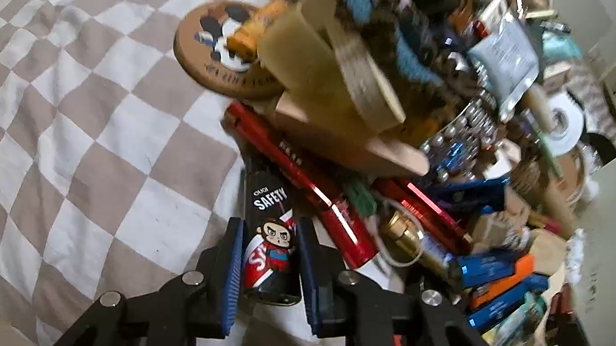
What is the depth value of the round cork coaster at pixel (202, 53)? Roughly 17.0 centimetres.
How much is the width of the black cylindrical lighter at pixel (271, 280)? About 2.1 centimetres.
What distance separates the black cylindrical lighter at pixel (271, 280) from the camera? That's 9.9 centimetres.
